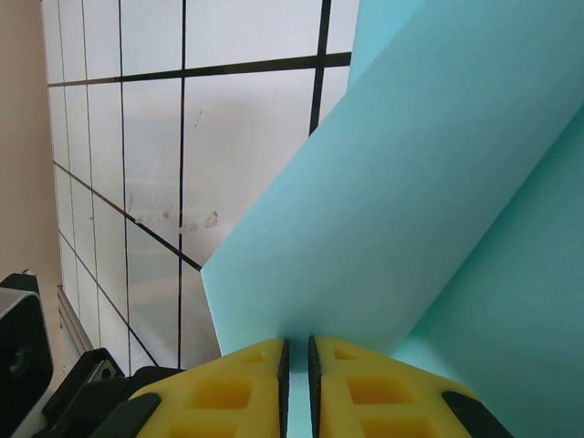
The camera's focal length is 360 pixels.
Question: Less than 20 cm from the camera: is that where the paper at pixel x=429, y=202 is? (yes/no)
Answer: Yes.

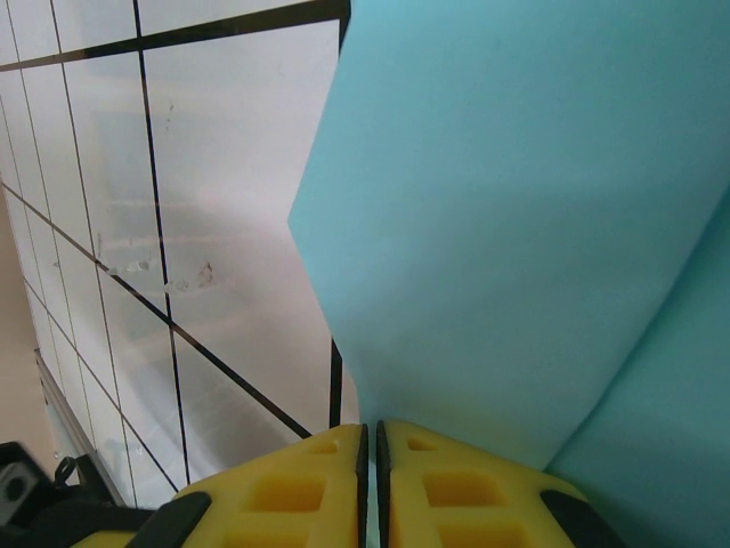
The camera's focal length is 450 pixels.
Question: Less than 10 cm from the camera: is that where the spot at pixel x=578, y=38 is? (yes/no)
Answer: Yes.

